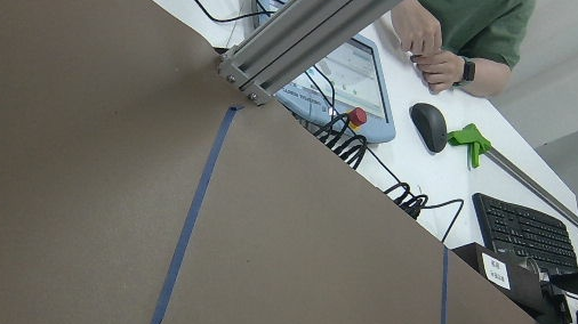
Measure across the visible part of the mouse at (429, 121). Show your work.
Real size ~ 10.2 cm
Opposite edges: (419, 103), (443, 147)
Size in the image = sqrt((443 - 419)**2 + (147 - 103)**2) = 50 px
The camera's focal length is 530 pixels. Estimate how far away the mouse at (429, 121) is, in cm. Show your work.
Depth = focal length * real size / size in the image = 530 * 10.2 / 50 = 108.1 cm
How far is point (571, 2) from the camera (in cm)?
227.1
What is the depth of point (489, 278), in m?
0.90
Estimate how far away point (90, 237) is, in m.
0.43
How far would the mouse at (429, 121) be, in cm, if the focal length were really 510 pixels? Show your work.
Depth = focal length * real size / size in the image = 510 * 10.2 / 50 = 104.0 cm
